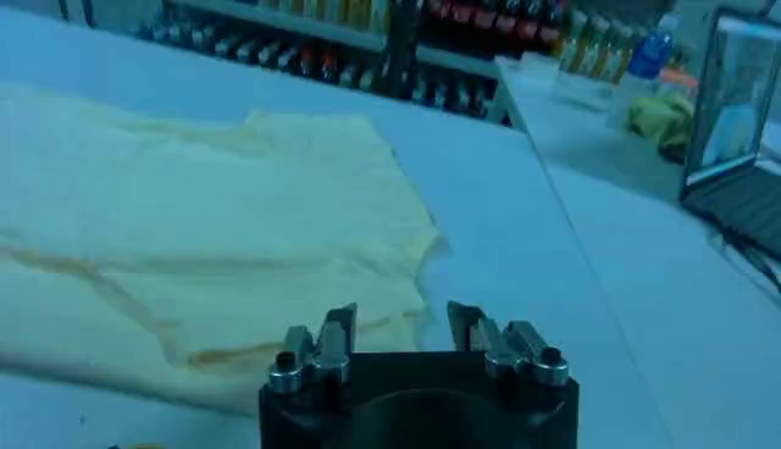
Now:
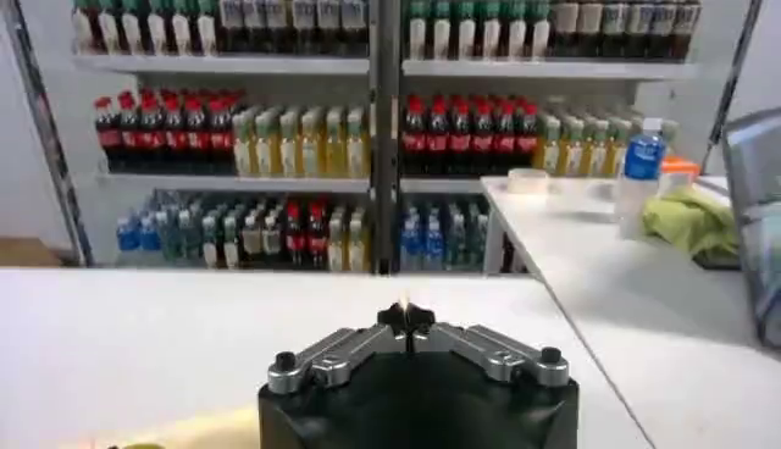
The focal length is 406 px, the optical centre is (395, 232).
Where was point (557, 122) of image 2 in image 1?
[583, 18]
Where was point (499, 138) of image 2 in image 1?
[523, 23]
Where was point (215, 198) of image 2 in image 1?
[228, 28]
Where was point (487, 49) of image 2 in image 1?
out of view
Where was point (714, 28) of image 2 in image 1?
out of view
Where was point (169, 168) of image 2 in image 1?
out of view
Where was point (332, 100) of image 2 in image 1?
out of view
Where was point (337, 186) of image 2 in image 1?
[354, 38]
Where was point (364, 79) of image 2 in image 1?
out of view
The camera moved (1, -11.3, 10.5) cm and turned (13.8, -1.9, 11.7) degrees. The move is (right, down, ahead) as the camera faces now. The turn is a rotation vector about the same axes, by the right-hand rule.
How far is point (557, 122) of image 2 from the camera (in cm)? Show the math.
Same point in image 1: (583, 18)
Lens distortion: small
With the camera's turn undone = (583, 18) rotated by (-13.8, 1.9, -11.7) degrees = (546, 97)
Parallax in y = 97 - 122 = -25 px
Pixels from centre = 97 - 232 = -135 px
Depth = (focal length * move down - pixels from centre * move ahead) / parallax = (406 * (-11.3) - (-135) * 10.5) / (-25) = (-4587.8 - (-1417.5)) / (-25) = -3170.3 / (-25) = 126.8 cm
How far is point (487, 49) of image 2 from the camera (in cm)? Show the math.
Same point in image 1: out of view, so can't triangulate
Estimated depth: about 120.5 cm
